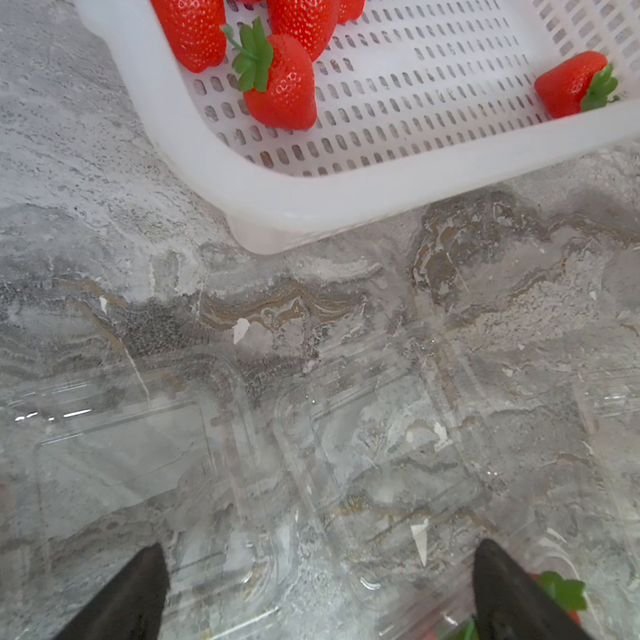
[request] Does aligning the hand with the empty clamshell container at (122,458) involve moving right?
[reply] no
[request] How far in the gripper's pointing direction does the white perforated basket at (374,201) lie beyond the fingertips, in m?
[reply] 0.050 m
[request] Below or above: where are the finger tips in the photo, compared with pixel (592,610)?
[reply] above
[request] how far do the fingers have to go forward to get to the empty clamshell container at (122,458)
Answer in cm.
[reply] 6.2 cm
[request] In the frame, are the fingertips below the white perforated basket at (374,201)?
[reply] yes
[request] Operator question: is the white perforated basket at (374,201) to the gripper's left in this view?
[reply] no
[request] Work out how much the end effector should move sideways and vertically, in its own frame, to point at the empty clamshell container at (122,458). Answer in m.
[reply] 0.082 m to the left, 0.027 m down
